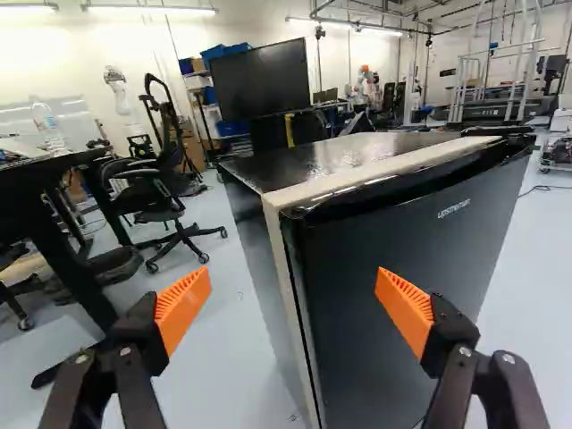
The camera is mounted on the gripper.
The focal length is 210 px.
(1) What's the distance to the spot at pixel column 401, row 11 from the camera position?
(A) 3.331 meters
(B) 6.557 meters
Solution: B
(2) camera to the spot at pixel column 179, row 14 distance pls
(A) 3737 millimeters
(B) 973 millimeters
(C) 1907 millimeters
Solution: A
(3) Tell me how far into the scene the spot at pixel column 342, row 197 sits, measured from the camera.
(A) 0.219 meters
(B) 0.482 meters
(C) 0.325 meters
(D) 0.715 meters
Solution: A
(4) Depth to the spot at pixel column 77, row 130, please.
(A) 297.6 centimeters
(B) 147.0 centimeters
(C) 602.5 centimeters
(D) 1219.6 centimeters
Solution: A
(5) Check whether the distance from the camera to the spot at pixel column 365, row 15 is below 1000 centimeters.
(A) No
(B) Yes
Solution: B
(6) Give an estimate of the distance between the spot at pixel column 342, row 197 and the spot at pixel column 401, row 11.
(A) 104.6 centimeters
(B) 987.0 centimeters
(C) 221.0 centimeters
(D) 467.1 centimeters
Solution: B
